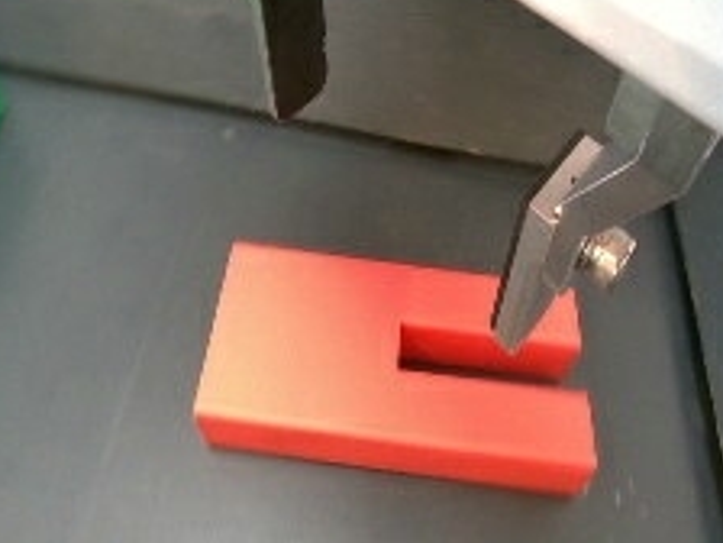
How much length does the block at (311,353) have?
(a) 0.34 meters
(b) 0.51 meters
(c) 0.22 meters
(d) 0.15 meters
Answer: (d)
